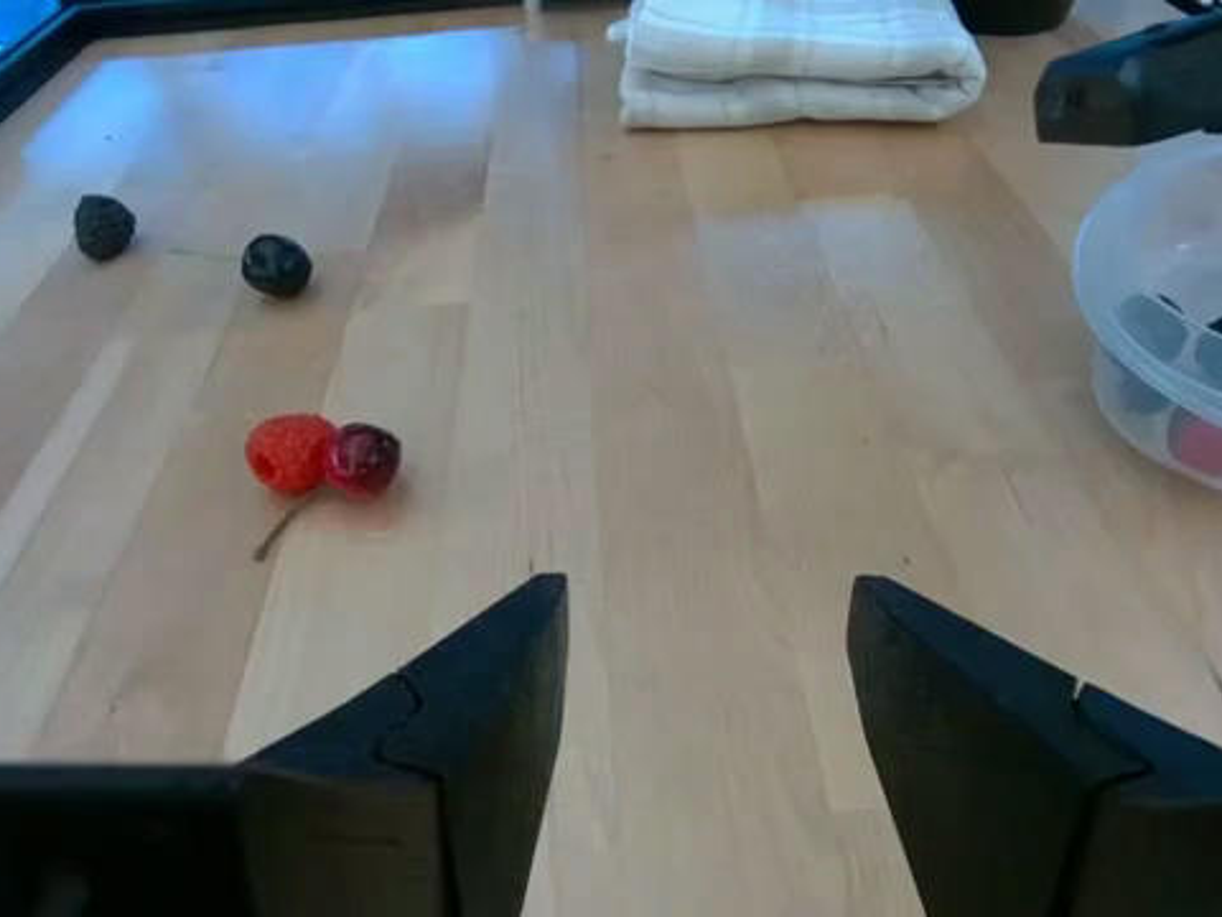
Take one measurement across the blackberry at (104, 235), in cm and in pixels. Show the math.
Real size ≈ 2.7 cm
Edge pixels: (104, 197), (104, 261)
Size in pixels = 261 − 197 = 64 px
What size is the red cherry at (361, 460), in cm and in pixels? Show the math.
Real size ≈ 2.1 cm
Edge pixels: (348, 493), (375, 427)
Size in pixels = √((375 − 348)² + (493 − 427)²) = 71 px
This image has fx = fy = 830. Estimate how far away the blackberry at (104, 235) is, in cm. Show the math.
Depth = focal length × real size / size in pixels = 830 × 2.7 / 64 = 35.0 cm
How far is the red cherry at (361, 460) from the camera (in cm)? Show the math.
Depth = focal length × real size / size in pixels = 830 × 2.1 / 71 = 24.5 cm
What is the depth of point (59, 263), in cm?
35.1
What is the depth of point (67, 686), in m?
0.207
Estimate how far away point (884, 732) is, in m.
0.093
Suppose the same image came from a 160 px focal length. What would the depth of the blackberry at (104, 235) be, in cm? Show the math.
Depth = focal length × real size / size in pixels = 160 × 2.7 / 64 = 6.8 cm
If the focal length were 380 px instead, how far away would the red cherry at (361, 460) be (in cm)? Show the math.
Depth = focal length × real size / size in pixels = 380 × 2.1 / 71 = 11.2 cm
